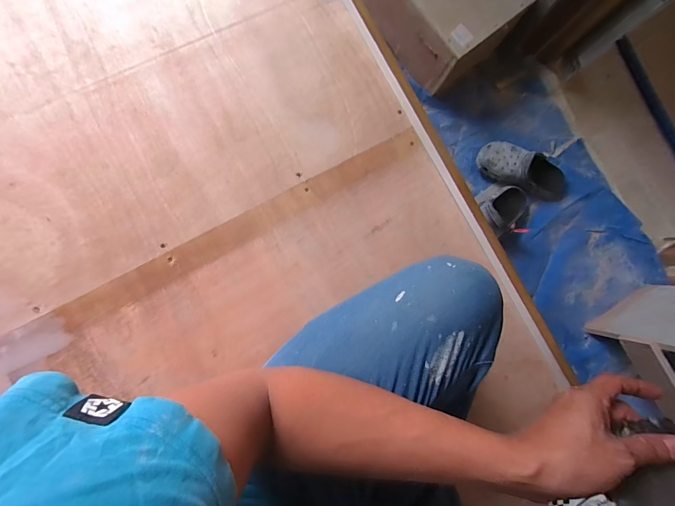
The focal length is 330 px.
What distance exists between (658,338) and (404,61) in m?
1.001

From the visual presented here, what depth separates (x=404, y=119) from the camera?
23.49 inches

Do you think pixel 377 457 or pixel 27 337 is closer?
pixel 377 457

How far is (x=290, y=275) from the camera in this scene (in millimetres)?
557

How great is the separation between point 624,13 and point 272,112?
2.979 feet

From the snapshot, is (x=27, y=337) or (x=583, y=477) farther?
(x=27, y=337)

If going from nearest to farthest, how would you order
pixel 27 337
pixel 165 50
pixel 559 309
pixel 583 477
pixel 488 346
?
pixel 583 477
pixel 488 346
pixel 27 337
pixel 165 50
pixel 559 309

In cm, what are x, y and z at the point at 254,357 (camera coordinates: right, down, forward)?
(-13.3, 16.9, 53.5)

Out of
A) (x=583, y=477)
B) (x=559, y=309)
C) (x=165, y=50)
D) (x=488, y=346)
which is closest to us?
(x=583, y=477)

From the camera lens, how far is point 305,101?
22.80 inches

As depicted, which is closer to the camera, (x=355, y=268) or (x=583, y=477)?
(x=583, y=477)

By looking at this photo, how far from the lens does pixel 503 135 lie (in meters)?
1.035

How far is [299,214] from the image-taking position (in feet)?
1.859

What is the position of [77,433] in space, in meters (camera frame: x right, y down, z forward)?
(-0.133, 0.092, 0.169)

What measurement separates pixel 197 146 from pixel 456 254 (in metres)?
0.481

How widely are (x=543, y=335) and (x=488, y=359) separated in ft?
0.939

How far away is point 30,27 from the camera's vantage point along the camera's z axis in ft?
1.759

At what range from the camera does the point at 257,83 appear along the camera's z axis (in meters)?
0.571

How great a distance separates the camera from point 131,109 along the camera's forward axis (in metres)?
0.546

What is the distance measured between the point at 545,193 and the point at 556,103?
27.9cm

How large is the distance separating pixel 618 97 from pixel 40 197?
1.524 meters

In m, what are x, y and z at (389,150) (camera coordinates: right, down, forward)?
(0.093, -0.183, 0.590)

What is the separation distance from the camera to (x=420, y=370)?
33.1 cm
